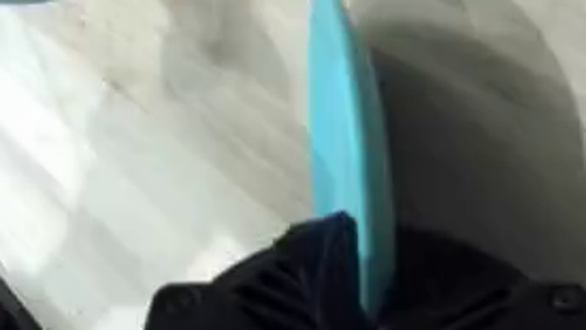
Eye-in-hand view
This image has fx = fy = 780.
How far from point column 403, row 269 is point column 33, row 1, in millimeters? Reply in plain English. The estimated distance from point column 403, row 269 to point column 33, row 1 is 174 millimeters.
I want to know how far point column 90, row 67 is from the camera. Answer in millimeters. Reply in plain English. Point column 90, row 67 sits 398 millimeters from the camera.
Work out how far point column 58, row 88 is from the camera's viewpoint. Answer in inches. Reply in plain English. The camera is separated from point column 58, row 88 by 17.1 inches.
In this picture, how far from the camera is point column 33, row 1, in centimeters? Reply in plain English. The camera sees point column 33, row 1 at a depth of 27.5 centimeters.
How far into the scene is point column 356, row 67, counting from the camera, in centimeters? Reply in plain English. Point column 356, row 67 appears at a camera distance of 18.2 centimeters.
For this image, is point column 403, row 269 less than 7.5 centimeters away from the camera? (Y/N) N.
